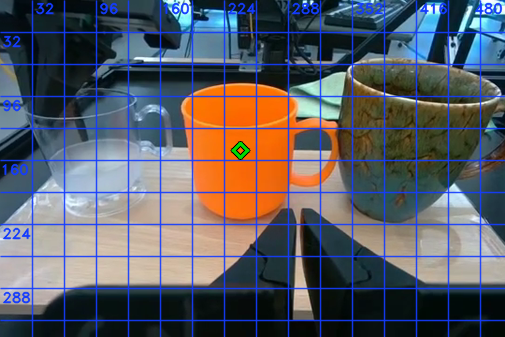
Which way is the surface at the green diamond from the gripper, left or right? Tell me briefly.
Going by the photo, left.
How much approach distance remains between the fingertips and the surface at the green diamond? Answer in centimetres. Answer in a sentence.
It's 9.7 cm.
